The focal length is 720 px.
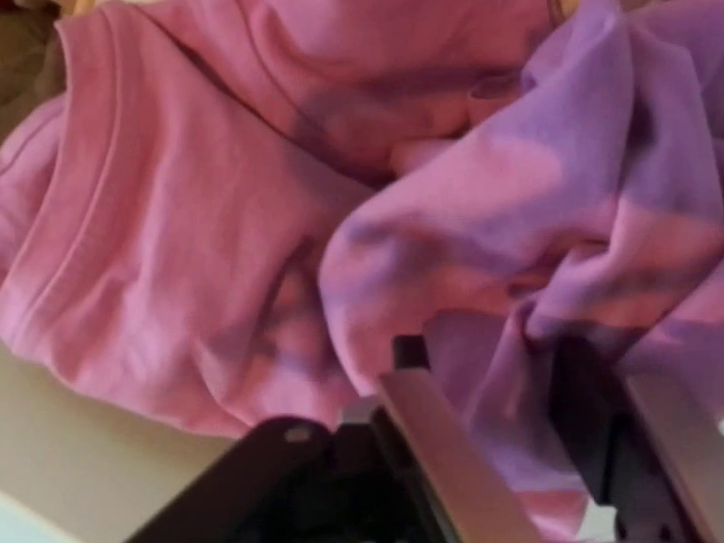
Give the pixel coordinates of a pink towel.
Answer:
(154, 241)

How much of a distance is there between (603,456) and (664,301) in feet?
0.105

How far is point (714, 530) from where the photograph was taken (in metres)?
0.090

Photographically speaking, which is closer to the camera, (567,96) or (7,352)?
(567,96)

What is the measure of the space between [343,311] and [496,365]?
0.035m

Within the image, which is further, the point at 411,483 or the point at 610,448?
the point at 610,448

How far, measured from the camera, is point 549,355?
0.144m

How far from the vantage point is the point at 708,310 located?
133 millimetres

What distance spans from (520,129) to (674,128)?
27mm

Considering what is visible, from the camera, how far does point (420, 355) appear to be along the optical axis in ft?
0.495

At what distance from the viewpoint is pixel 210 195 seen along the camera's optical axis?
0.602ft

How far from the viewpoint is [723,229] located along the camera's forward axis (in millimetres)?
134

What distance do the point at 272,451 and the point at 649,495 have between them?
6.3 centimetres

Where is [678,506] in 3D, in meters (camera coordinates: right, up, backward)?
(0.045, -0.034, -0.102)

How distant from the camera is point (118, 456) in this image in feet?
0.817

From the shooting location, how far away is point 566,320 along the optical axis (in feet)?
0.452

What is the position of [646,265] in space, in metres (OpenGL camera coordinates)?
(0.053, 0.001, -0.133)

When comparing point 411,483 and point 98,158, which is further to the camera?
point 98,158
